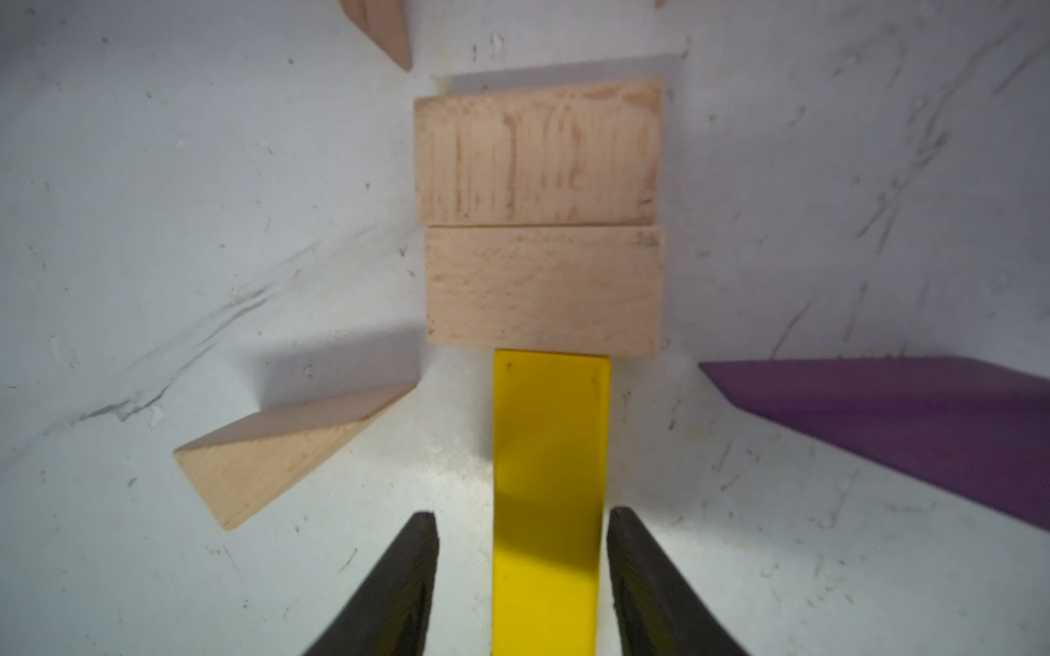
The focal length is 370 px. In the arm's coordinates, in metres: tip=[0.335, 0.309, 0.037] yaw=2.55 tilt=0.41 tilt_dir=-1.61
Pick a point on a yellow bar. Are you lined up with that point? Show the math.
Yellow bar: at (548, 454)
Going straight down, the gripper lands at: (526, 516)
Error right in the picture ≈ 0.006 m
Error up in the picture ≈ 0.017 m
Picture right, in the arm's axes = (cos(yaw), sin(yaw)) = (cos(2.55), sin(2.55)) = (-0.830, 0.558)
Picture up, in the arm's axes = (-sin(yaw), cos(yaw)) = (-0.558, -0.830)
Move = error right × picture right + error up × picture up = 0.006 × (-0.830, 0.558) + 0.017 × (-0.558, -0.830) = (-0.014, -0.011) m
Goal = tip + move = (0.335, 0.309) + (-0.014, -0.011) = (0.321, 0.298) m
Distance to move = √((-0.014)² + (-0.011)²) = 0.018 m
Lined up (within 0.02 m)? 0.018 < 0.02, so yes
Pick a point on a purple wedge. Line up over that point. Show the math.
Purple wedge: at (909, 420)
Going straight down, the gripper lands at: (526, 516)
Error right in the picture ≈ 0.074 m
Error up in the picture ≈ 0.038 m
Picture right, in the arm's axes = (cos(yaw), sin(yaw)) = (cos(2.55), sin(2.55)) = (-0.830, 0.558)
Picture up, in the arm's axes = (-sin(yaw), cos(yaw)) = (-0.558, -0.830)
Move = error right × picture right + error up × picture up = 0.074 × (-0.830, 0.558) + 0.038 × (-0.558, -0.830) = (-0.083, 0.010) m
Goal = tip + move = (0.335, 0.309) + (-0.083, 0.010) = (0.252, 0.319) m
Distance to move = √((-0.083)² + 0.010²) = 0.084 m
Lined up already (within 0.02 m)? 0.084 ≥ 0.02, so no
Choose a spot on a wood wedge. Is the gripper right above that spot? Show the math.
Wood wedge: at (285, 449)
Going straight down, the gripper lands at: (526, 516)
Error right in the picture ≈ -0.062 m
Error up in the picture ≈ 0.019 m
Picture right, in the arm's axes = (cos(yaw), sin(yaw)) = (cos(2.55), sin(2.55)) = (-0.830, 0.558)
Picture up, in the arm's axes = (-sin(yaw), cos(yaw)) = (-0.558, -0.830)
Move = error right × picture right + error up × picture up = -0.062 × (-0.830, 0.558) + 0.019 × (-0.558, -0.830) = (0.041, -0.050) m
Goal = tip + move = (0.335, 0.309) + (0.041, -0.050) = (0.376, 0.259) m
Distance to move = √(0.041² + (-0.050)²) = 0.065 m
Lined up (within 0.02 m)? 0.065 ≥ 0.02, so no
